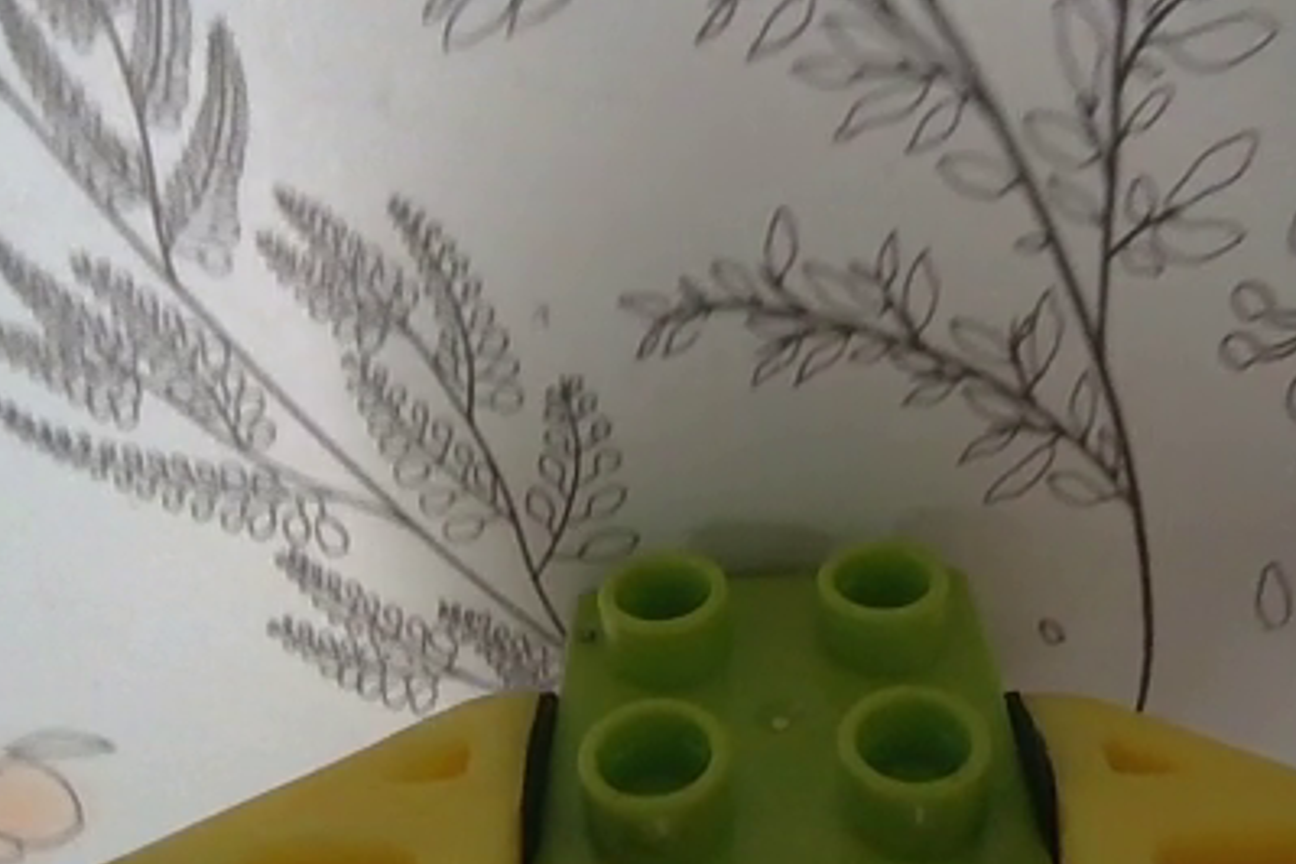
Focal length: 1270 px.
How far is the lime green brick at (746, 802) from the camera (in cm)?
7.9
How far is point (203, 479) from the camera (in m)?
0.097
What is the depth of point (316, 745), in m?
0.108
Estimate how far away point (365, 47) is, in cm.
8.5
